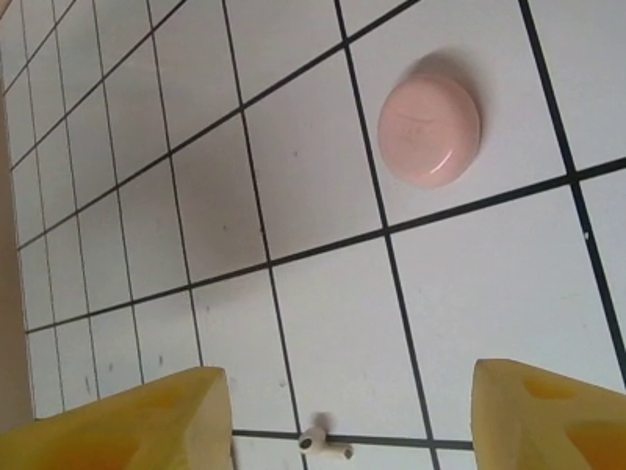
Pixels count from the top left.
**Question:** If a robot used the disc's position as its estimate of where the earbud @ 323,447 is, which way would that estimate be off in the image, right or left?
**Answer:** right

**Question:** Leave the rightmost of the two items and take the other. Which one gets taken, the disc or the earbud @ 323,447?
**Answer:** the earbud

